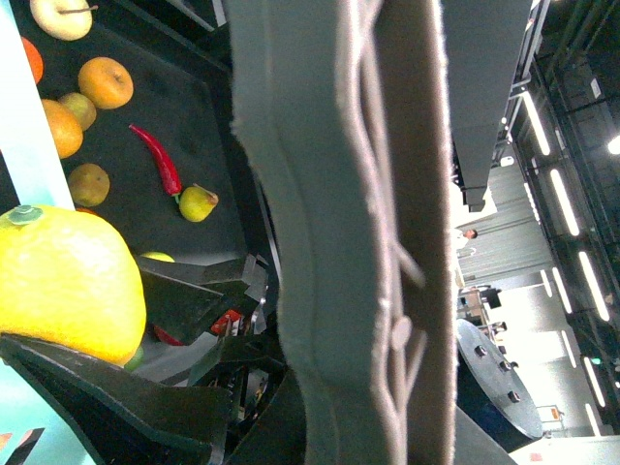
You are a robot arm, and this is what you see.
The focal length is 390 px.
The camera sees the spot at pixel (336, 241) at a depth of 0.050 metres.
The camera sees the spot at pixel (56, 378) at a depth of 0.113 metres.
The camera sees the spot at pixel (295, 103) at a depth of 0.046 metres.
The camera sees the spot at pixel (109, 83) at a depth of 0.617 metres.
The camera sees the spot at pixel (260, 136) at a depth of 0.050 metres.
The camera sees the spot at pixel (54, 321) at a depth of 0.121 metres.
